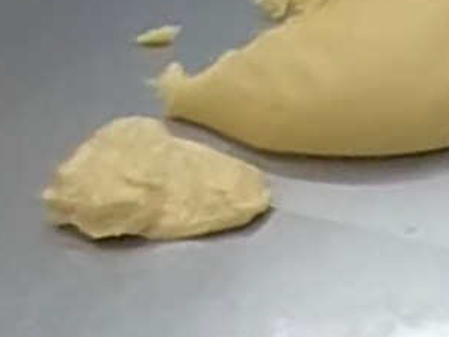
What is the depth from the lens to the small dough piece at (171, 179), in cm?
56.6
